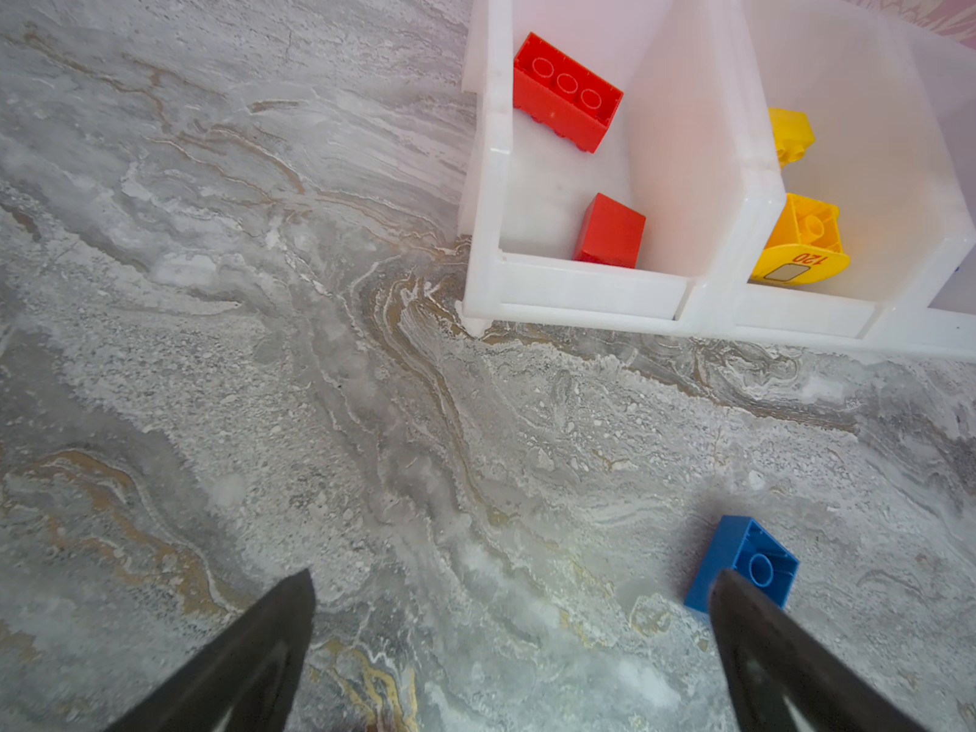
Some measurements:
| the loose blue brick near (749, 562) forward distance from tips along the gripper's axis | 2.7 in |
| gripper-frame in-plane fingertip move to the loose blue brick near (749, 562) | right by 4.4 in, down by 3.0 in |
